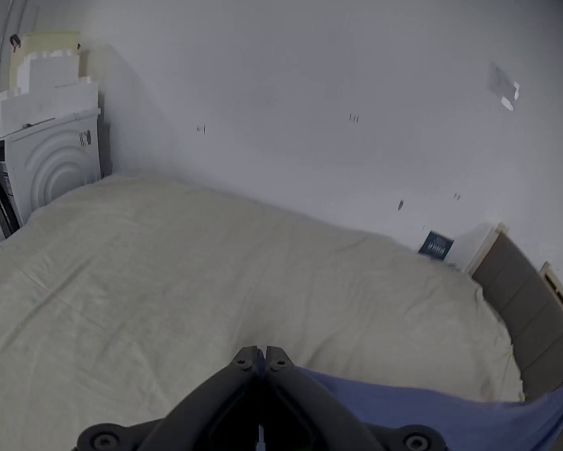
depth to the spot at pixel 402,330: 54.5 centimetres.
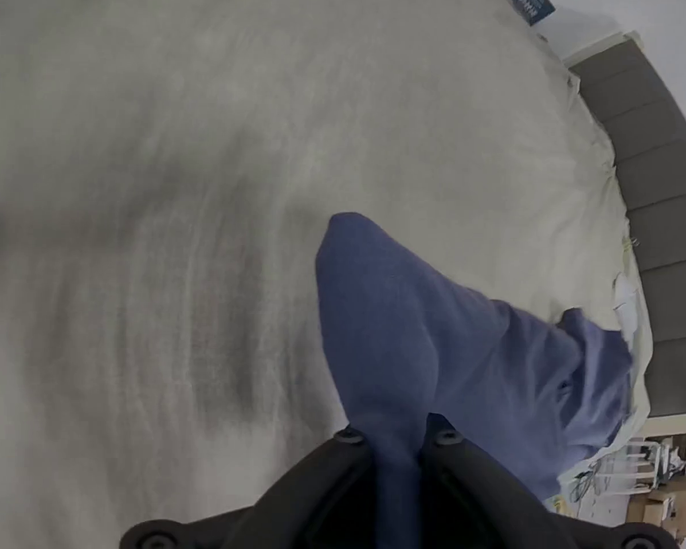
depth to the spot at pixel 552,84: 51.3 centimetres.
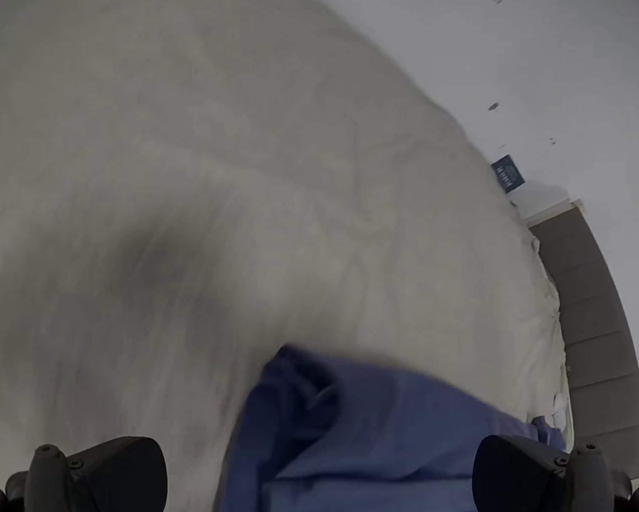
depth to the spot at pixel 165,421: 8.8 centimetres.
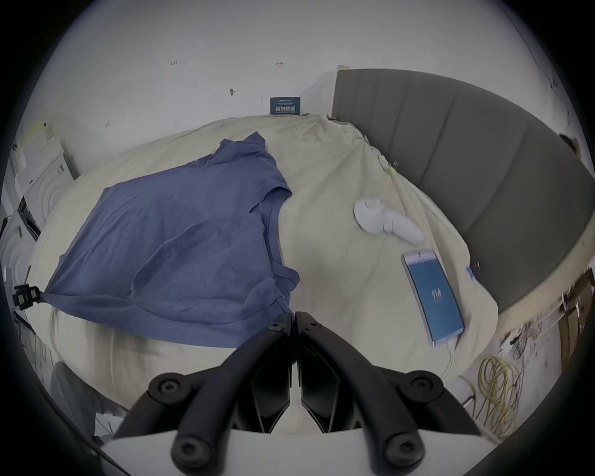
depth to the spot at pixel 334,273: 23.1 centimetres.
